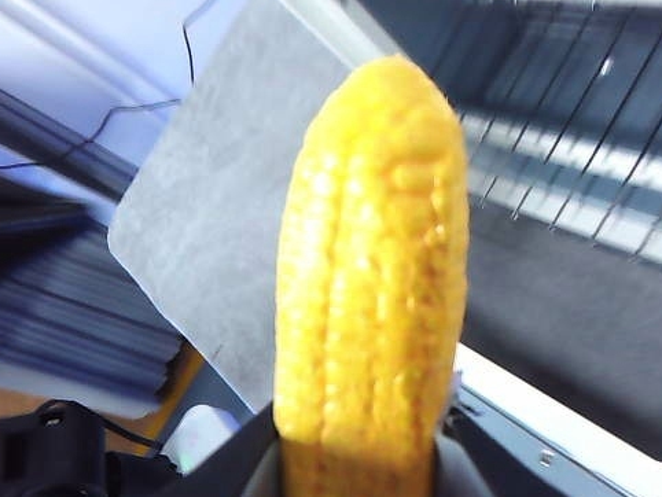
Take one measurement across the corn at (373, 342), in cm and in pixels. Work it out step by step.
Physical size ≈ 3.1 cm
Opposite edges: (276, 338), (454, 346)
Size in the image = √((454 − 276)² + (346 − 338)²) = 178 px
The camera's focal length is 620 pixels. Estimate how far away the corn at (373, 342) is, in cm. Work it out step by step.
Distance from the camera = focal length × physical size / size in the image = 620 × 3.1 / 178 = 10.8 cm
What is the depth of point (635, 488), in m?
0.285
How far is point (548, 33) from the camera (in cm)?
43.2
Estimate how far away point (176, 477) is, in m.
0.527
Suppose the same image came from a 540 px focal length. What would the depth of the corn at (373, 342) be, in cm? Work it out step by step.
Distance from the camera = focal length × physical size / size in the image = 540 × 3.1 / 178 = 9.4 cm
